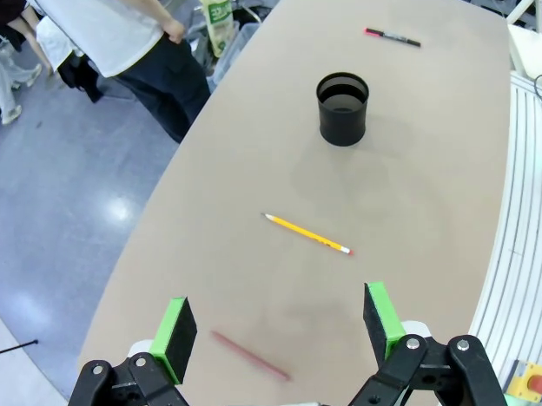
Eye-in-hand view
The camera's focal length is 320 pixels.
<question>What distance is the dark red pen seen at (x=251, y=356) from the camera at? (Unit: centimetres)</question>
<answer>44.3 cm.</answer>
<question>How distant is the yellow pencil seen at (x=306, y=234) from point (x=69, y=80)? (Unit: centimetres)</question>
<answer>225.2 cm.</answer>
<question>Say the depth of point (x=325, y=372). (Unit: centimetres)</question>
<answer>41.6 cm.</answer>
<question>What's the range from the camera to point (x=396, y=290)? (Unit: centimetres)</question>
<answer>43.8 cm.</answer>
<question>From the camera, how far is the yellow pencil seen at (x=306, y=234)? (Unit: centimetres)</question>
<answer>49.2 cm.</answer>
